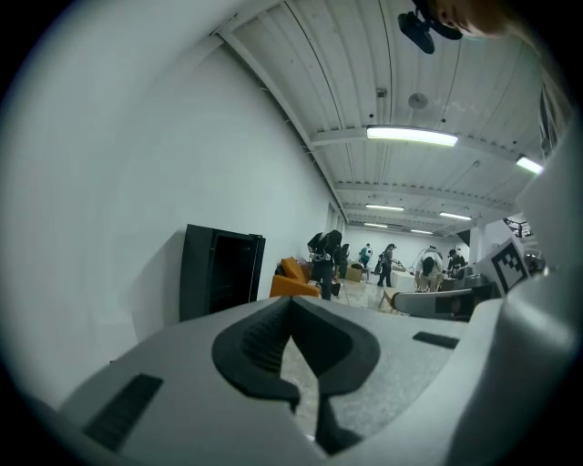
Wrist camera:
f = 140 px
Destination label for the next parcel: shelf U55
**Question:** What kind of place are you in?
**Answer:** I'm in a large indoor room with white walls, strip lights and several people in the background.

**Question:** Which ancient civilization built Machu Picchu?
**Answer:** The Inca

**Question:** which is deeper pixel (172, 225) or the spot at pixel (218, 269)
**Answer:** Of pixel (172, 225) and the spot at pixel (218, 269), the camera is farther from the spot at pixel (218, 269).

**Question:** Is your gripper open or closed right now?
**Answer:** It's open.

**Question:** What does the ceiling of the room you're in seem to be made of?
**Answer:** It seems to be made of ribbed metal panels, painted white.

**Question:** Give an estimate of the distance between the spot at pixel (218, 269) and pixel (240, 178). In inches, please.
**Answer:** The actual distance between the spot at pixel (218, 269) and pixel (240, 178) is close to 32.6 inches.

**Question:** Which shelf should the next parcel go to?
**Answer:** Shelf U55

